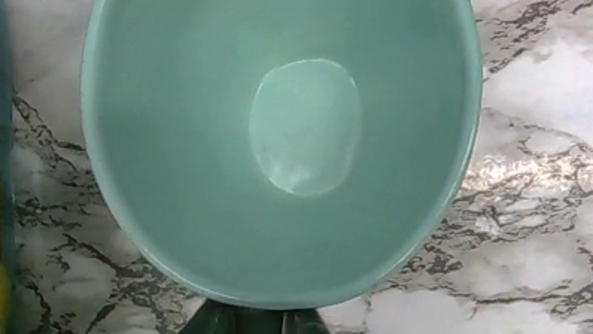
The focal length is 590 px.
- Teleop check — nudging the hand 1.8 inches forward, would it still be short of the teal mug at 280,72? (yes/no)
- yes
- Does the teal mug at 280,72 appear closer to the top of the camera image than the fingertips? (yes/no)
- yes
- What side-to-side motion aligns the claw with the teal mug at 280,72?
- right: 0.2 inches
